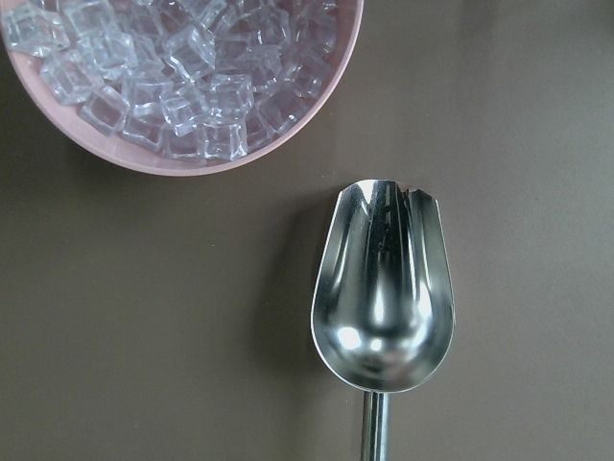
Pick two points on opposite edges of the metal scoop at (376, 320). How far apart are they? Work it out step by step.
True size: about 9.9 cm
Opposite edges: (312, 320), (454, 320)
Apparent size = 454 - 312 = 142 px
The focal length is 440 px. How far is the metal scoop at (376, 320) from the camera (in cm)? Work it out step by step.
Distance from the camera = focal length * true size / apparent size = 440 * 9.9 / 142 = 30.7 cm
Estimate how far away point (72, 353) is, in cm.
35.7
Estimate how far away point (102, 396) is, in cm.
36.0
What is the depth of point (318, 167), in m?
0.340
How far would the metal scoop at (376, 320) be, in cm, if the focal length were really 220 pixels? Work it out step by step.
Distance from the camera = focal length * true size / apparent size = 220 * 9.9 / 142 = 15.3 cm
